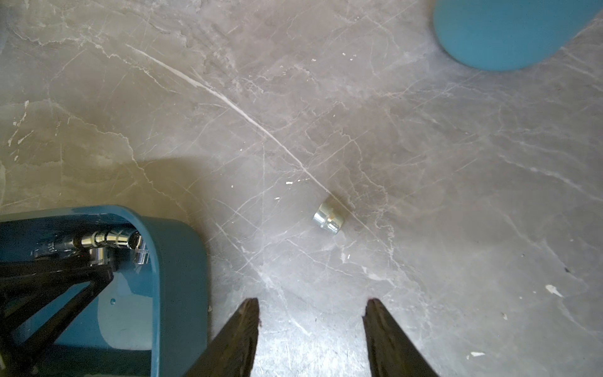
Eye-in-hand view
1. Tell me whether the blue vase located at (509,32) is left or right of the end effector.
right
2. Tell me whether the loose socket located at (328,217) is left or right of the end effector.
right
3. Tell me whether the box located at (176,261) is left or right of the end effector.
left
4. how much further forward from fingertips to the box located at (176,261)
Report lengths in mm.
56 millimeters
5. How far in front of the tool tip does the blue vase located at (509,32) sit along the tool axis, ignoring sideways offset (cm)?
11 centimeters
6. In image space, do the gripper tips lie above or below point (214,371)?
above
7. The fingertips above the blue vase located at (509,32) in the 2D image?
no
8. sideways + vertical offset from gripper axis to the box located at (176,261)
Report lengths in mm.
97 millimeters left and 28 millimeters down
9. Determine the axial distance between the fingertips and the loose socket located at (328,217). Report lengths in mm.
81 millimeters
